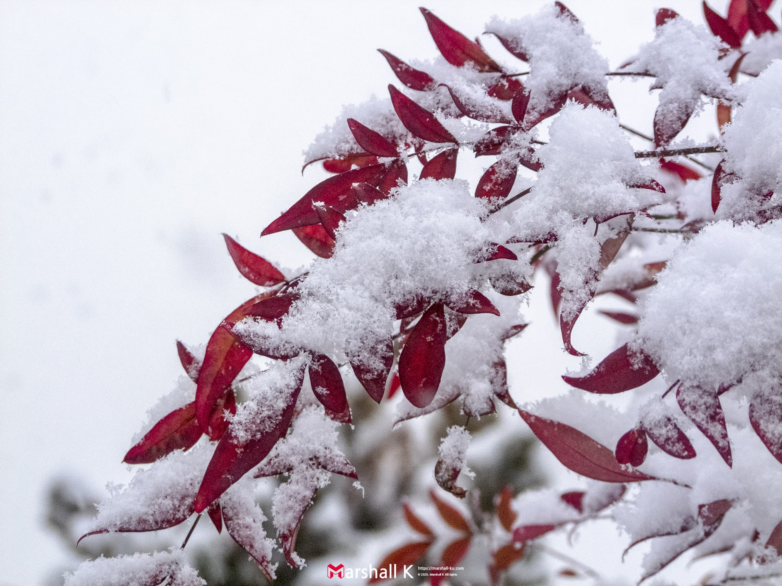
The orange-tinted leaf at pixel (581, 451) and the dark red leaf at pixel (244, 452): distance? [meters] 0.115
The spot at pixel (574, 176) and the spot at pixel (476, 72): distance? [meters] 0.080
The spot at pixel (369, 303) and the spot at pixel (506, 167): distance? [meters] 0.072
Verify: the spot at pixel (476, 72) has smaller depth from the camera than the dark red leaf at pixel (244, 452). no
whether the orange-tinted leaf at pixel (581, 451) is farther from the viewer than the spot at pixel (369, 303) yes
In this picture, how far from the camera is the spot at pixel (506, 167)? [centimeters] 23.3
